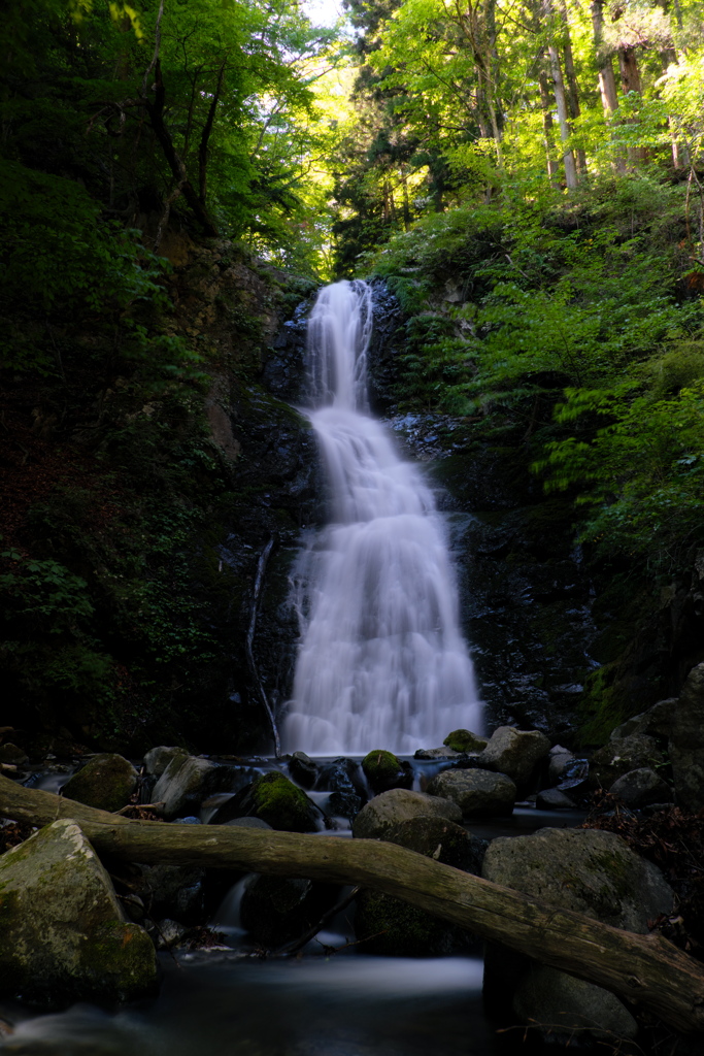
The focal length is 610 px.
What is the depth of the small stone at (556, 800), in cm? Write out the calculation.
Edges: (536, 806), (576, 805)
Physical size ≈ 38.6 cm
Size in the image = √((576 − 536)² + (806 − 805)²) = 40 px
Distance = focal length × physical size ÷ size in the image = 610 × 38.6 ÷ 40 = 588.6 cm
